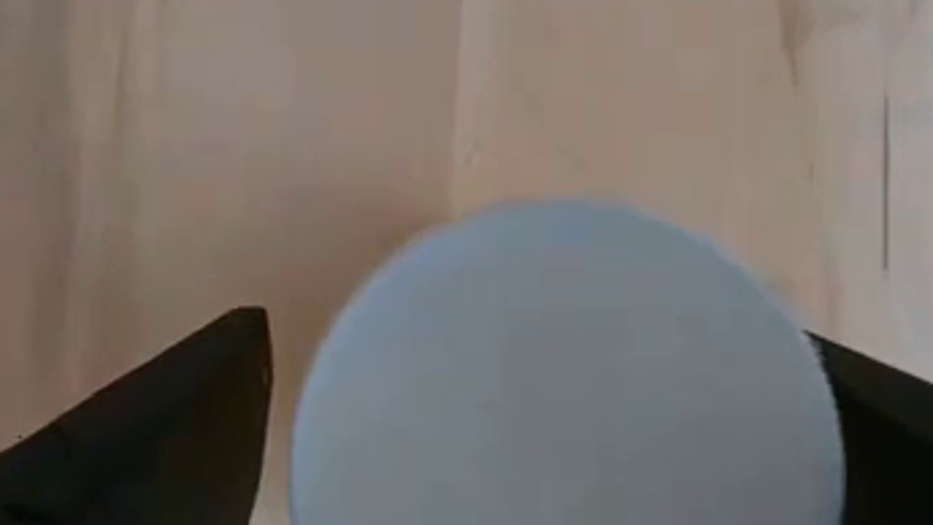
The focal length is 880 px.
How far must the fingertips go to be at the matt white cap @ (x=566, y=434)?
A: 2.5 centimetres B: 4.1 centimetres

B

